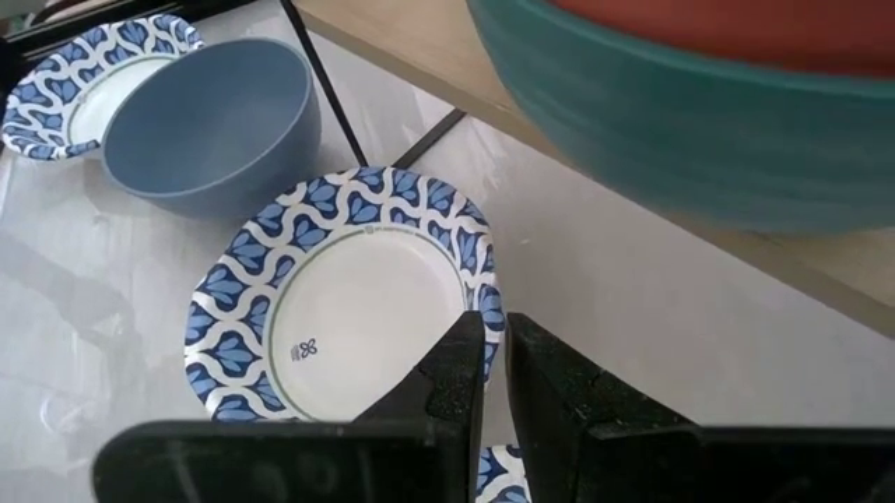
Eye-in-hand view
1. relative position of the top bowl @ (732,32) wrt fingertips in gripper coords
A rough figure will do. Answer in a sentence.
It's 3 cm to the right, 6 cm up and 2 cm back.
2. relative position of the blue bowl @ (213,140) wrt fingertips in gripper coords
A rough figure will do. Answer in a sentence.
It's 21 cm to the left, 1 cm up and 29 cm forward.
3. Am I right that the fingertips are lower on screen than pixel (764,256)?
Yes.
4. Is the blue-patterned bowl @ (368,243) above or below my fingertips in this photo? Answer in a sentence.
The blue-patterned bowl @ (368,243) appears above the fingertips in the photo.
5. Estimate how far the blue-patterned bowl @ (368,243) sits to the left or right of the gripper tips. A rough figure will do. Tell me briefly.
Looks like 7 cm to the left.
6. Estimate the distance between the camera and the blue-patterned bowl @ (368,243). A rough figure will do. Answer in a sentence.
Its depth is about 31 cm.
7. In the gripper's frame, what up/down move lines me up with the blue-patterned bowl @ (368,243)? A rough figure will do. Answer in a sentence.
In the gripper frame, the vertical correction needed to align with the blue-patterned bowl @ (368,243) is 5 cm down.
